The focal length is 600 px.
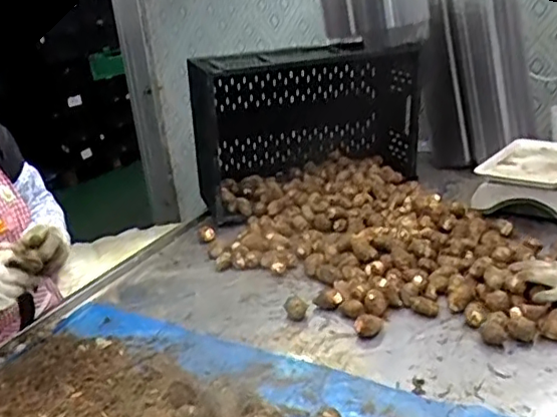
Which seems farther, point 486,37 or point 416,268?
point 486,37

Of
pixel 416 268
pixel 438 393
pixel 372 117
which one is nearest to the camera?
pixel 438 393

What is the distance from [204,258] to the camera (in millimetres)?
1359

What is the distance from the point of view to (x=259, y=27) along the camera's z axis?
203.9 cm

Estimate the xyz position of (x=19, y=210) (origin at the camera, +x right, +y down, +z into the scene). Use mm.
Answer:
(-470, 3, 1088)

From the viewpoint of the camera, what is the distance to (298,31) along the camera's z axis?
6.479 ft

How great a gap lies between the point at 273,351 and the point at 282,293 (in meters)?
0.18

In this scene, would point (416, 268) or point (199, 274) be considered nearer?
point (416, 268)

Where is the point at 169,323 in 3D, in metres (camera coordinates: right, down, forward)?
(-0.207, 0.217, 1.131)

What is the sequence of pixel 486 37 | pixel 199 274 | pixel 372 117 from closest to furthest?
pixel 199 274, pixel 486 37, pixel 372 117

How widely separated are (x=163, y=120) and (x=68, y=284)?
0.93 metres

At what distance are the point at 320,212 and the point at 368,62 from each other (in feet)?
1.48

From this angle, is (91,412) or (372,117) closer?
(91,412)

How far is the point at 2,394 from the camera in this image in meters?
0.95

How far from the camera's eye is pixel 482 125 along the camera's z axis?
1.57 m

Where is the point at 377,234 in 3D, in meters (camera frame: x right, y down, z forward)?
(0.208, 0.054, 1.257)

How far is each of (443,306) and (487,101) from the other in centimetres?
71.1

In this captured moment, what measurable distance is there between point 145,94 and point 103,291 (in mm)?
1211

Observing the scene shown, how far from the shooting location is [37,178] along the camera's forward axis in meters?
1.18

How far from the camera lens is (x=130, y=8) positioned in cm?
220.1

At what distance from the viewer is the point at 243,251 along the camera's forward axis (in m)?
1.33

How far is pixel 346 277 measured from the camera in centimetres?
116.8

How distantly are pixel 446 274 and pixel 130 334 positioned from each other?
59.7 centimetres
